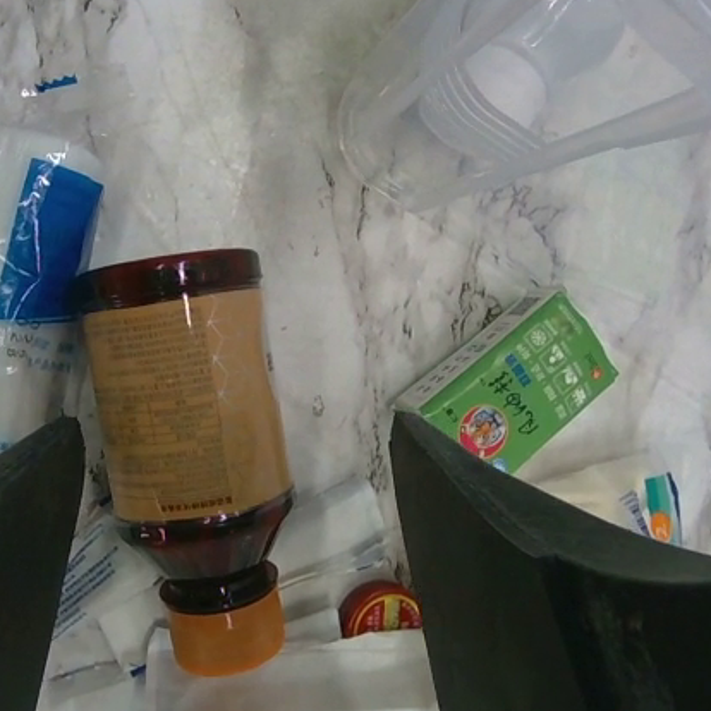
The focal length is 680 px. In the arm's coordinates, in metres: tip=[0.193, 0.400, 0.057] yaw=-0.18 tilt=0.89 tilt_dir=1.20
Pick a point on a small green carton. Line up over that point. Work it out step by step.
Small green carton: pixel (510, 388)
Going straight down, the gripper lands at: (234, 431)
Gap right in the image ≈ 0.083 m
Gap up in the image ≈ 0.006 m
Image right, in the arm's axes = (cos(yaw), sin(yaw)) = (cos(-0.18), sin(-0.18)) = (0.984, -0.179)
Image up, in the arm's axes = (-sin(yaw), cos(yaw)) = (0.179, 0.984)
Move = gap right × image right + gap up × image up = 0.083 × (0.984, -0.179) + 0.006 × (0.179, 0.984) = (0.083, -0.009) m
New position = tip + move = (0.193, 0.400) + (0.083, -0.009) = (0.276, 0.391) m
Distance to move = √(0.083² + (-0.009)²) = 0.083 m
Lined up before the move (within 0.02 m)? 0.083 ≥ 0.02, so no
